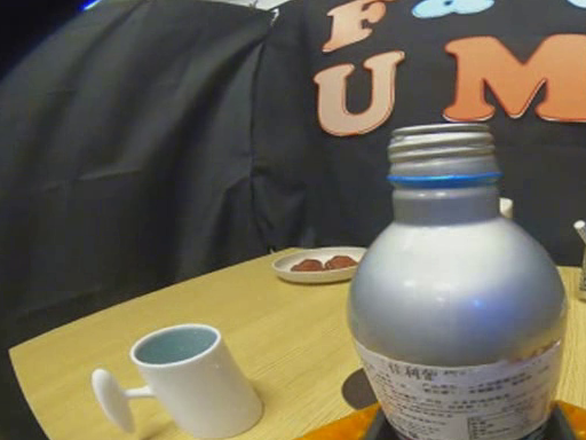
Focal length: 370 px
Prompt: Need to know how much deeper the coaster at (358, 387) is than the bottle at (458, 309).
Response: About 0.250 meters.

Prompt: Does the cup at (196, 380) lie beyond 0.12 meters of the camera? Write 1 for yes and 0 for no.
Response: 1

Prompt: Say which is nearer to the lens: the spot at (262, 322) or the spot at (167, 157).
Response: Should be the spot at (262, 322).

